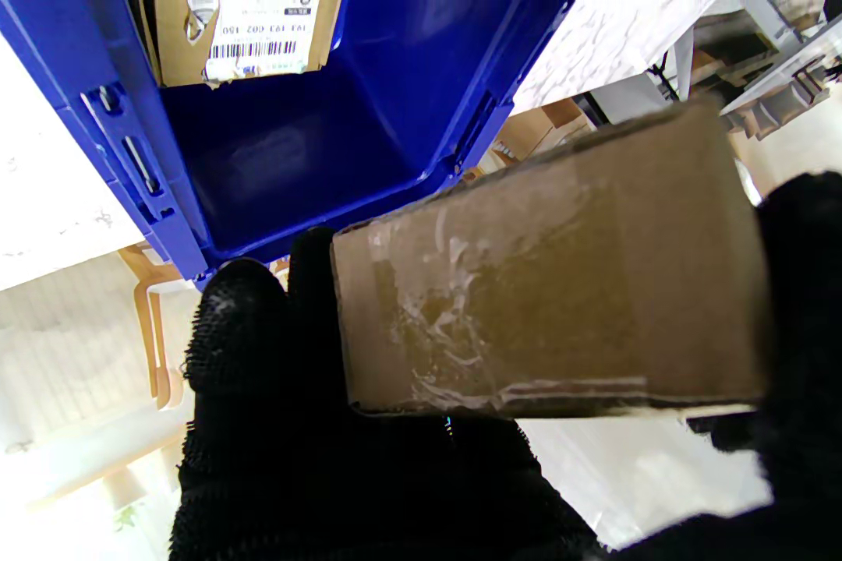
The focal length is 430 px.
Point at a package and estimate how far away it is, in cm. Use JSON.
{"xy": [553, 293], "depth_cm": 6.9}
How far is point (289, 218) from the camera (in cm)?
28.7
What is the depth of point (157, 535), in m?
0.45
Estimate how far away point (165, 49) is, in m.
0.23
